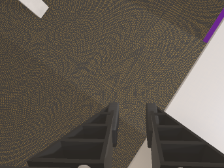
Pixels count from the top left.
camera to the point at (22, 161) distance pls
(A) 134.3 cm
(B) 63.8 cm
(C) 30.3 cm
A
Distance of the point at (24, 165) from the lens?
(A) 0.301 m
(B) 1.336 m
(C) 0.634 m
B
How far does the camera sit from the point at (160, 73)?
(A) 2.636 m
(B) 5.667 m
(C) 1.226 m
C
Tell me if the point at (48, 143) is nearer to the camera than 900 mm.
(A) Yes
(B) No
B
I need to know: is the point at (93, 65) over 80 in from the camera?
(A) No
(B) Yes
A
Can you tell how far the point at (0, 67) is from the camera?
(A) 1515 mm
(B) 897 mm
A
